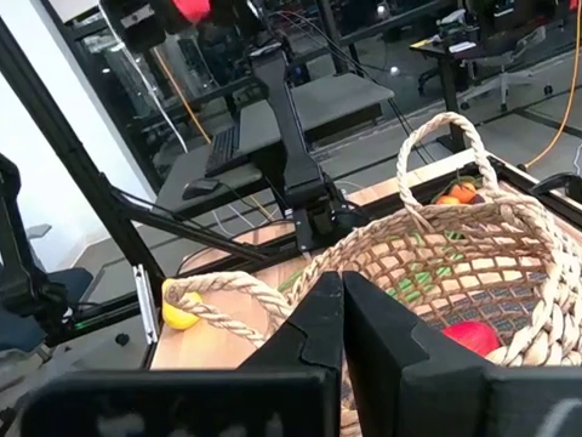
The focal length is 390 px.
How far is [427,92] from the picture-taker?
11.759ft

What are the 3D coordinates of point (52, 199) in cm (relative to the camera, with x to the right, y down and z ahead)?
(-190.3, -15.1, 322.7)

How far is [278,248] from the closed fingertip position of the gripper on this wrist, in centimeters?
72.2

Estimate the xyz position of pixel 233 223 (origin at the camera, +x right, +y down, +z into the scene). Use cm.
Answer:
(-41.5, 3.9, 290.5)

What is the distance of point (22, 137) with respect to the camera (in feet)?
10.05

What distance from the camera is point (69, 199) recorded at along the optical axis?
334.7 centimetres

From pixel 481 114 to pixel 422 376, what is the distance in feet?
11.29

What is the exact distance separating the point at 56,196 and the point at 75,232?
0.34m

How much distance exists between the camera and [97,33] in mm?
3509

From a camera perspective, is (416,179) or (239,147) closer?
(416,179)

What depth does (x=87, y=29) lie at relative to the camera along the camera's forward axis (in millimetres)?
3491

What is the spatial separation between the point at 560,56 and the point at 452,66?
1.67m

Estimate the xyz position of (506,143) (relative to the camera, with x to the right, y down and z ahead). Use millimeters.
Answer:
(1427, -494, 2541)

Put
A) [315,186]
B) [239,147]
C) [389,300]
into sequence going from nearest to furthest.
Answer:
1. [389,300]
2. [315,186]
3. [239,147]

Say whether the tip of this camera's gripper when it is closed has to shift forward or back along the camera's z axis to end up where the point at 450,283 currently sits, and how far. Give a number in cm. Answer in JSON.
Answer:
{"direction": "forward", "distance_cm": 36.2}

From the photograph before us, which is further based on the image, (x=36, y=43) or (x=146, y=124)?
(x=146, y=124)

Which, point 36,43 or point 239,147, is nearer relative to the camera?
point 239,147

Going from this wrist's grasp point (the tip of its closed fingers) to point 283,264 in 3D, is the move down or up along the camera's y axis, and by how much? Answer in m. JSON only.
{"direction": "down", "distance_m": 0.072}

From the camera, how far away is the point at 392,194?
0.84m

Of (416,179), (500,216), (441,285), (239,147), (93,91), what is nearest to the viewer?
(500,216)

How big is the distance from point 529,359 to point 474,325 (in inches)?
10.18

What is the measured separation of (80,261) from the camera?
3.40 m

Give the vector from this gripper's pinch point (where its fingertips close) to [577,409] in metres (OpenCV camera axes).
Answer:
(0.010, -0.001, -0.074)

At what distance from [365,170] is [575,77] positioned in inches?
69.20

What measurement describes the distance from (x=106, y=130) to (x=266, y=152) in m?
3.10

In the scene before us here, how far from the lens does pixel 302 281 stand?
0.41 meters

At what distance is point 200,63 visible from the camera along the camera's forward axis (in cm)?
353.7
